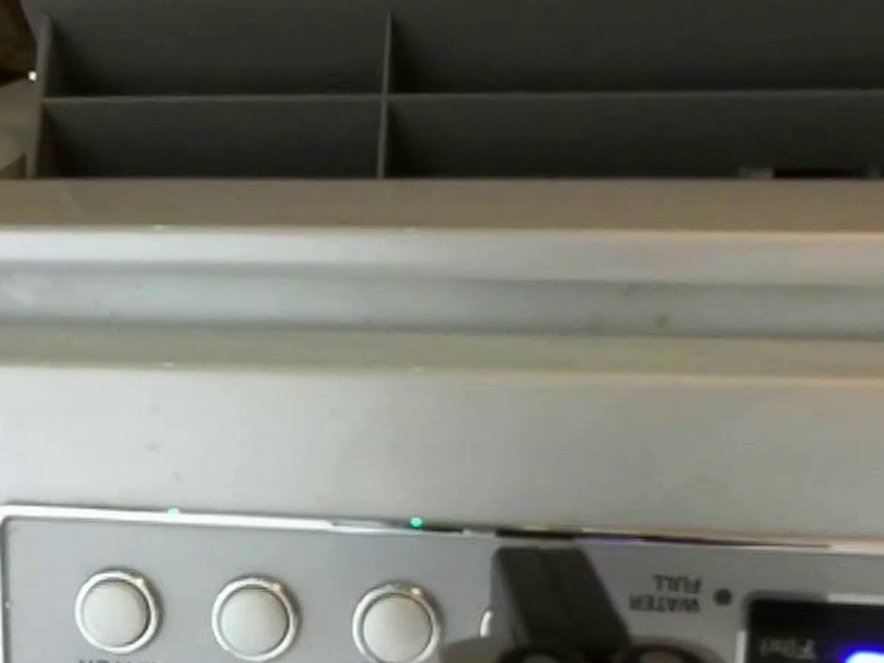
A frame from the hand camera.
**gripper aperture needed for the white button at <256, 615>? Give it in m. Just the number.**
0.015

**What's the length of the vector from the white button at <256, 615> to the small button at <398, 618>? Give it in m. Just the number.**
0.026

